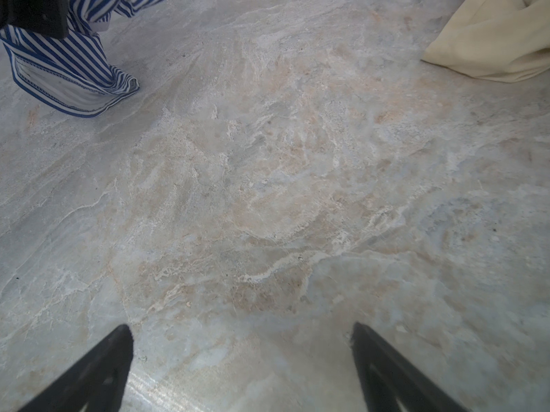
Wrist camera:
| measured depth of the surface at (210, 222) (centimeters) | 25.9 |
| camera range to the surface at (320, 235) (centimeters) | 25.1 |
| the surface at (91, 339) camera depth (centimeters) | 21.6 |
